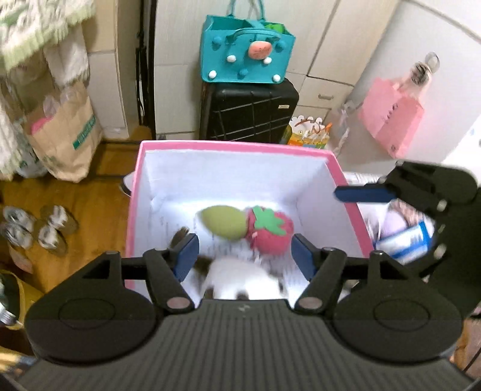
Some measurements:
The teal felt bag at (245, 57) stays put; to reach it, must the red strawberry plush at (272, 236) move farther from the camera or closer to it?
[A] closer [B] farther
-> [B]
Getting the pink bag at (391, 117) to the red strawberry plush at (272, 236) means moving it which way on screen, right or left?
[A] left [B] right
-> [A]
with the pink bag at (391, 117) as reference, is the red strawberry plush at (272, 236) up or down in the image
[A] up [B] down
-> [B]
